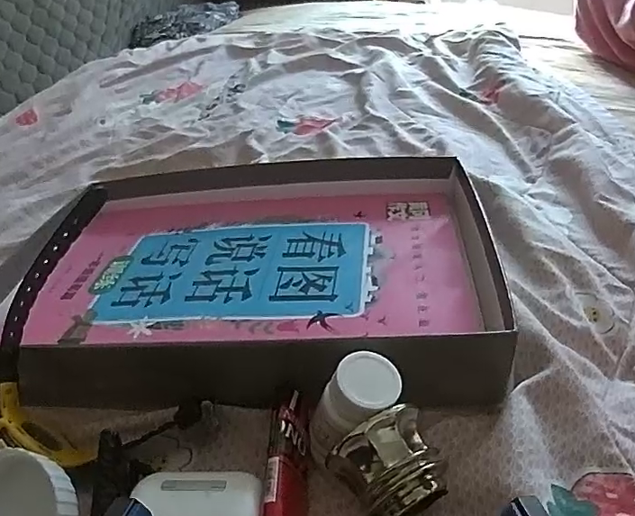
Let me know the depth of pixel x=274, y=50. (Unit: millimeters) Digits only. 892
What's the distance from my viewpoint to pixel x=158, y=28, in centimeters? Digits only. 140.4
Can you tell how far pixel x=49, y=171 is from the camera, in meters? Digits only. 0.563
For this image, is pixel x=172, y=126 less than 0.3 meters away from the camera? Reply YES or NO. NO.
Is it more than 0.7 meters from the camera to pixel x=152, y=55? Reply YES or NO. YES.
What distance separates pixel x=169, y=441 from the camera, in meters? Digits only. 0.234
